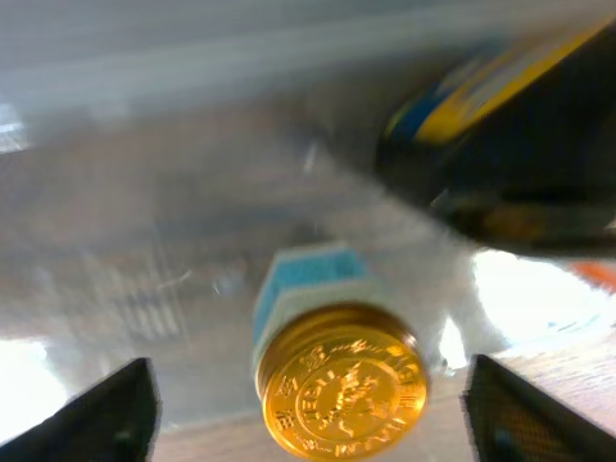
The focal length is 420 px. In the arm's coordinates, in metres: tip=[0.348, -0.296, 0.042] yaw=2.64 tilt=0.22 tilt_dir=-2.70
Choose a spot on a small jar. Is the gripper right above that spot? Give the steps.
Small jar: pixel (338, 372)
Where the gripper would land: (311, 379)
Error right in the picture ≈ 0.006 m
Error up in the picture ≈ 0.004 m
Picture right, in the arm's axes = (cos(yaw), sin(yaw)) = (cos(2.64), sin(2.64)) = (-0.877, 0.481)
Picture up, in the arm's axes = (-sin(yaw), cos(yaw)) = (-0.481, -0.877)
Move = error right · picture right + error up · picture up = 0.006 · (-0.877, 0.481) + 0.004 · (-0.481, -0.877) = (-0.007, -0.001) m
Target = tip + move = (0.348, -0.296) + (-0.007, -0.001) = (0.341, -0.297) m
Distance to move = √((-0.007)² + (-0.001)²) = 0.007 m
Lined up (within 0.02 m)? 0.007 < 0.02, so yes
